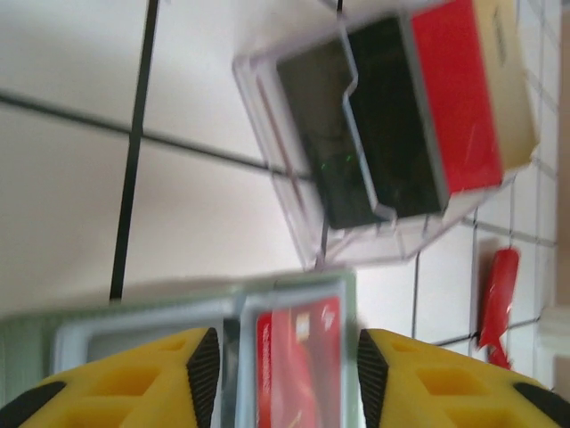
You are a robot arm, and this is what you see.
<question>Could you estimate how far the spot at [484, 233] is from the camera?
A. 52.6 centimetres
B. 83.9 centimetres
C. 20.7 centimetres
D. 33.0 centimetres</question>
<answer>D</answer>
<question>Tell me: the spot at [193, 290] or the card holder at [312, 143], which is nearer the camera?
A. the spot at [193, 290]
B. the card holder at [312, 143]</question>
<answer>A</answer>
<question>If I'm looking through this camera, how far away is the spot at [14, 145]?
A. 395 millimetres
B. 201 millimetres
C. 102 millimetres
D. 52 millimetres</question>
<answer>C</answer>
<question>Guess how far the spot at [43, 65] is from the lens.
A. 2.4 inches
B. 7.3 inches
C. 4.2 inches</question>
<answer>C</answer>
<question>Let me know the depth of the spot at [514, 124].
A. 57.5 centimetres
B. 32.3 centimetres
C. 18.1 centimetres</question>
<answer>C</answer>
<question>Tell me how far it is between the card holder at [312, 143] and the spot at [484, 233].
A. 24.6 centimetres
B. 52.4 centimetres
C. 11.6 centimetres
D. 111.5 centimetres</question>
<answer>A</answer>
